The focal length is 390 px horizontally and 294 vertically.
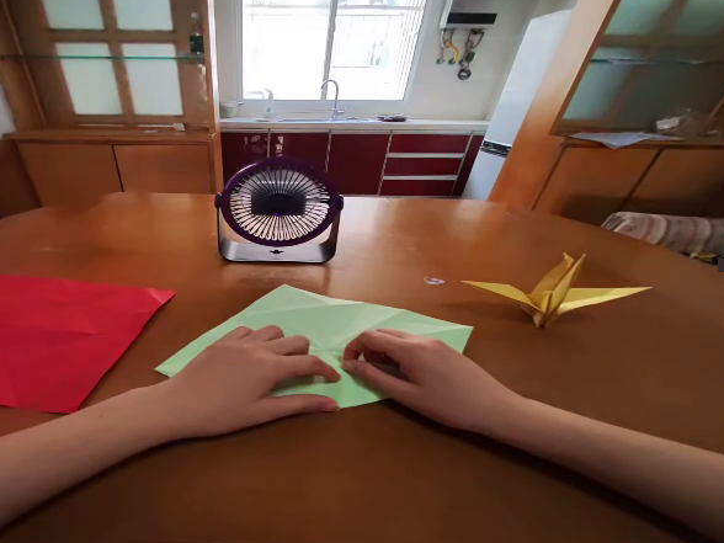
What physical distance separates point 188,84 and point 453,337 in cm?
190.0

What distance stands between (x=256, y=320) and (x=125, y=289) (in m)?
0.165

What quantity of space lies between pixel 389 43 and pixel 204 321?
4.422 m

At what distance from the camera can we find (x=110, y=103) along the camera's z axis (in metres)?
1.606

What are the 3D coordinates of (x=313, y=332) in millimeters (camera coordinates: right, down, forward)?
(-47, 79, 377)

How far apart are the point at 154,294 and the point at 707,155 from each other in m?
2.513

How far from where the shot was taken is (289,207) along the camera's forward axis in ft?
1.713

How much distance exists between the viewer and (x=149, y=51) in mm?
1541

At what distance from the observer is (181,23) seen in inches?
56.36

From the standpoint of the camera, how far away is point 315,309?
413 millimetres

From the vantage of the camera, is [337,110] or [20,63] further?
[337,110]

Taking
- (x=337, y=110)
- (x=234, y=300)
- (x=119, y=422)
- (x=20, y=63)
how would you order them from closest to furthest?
(x=119, y=422) → (x=234, y=300) → (x=20, y=63) → (x=337, y=110)

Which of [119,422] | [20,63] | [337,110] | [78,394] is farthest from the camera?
[337,110]

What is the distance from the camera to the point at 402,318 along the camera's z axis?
41.0 centimetres

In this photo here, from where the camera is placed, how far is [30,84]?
143.5 centimetres

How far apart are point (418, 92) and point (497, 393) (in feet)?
12.284

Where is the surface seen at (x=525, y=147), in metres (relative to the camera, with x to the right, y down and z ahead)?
(0.725, -0.764, 2.118)

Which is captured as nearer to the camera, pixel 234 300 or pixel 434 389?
pixel 434 389

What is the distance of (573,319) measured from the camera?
478 mm

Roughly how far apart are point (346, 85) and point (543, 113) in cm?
189.7

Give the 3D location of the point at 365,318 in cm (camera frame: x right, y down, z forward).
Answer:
(0.1, 6.3, 40.8)

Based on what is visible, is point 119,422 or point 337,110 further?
point 337,110

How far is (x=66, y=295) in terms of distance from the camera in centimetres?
36.6
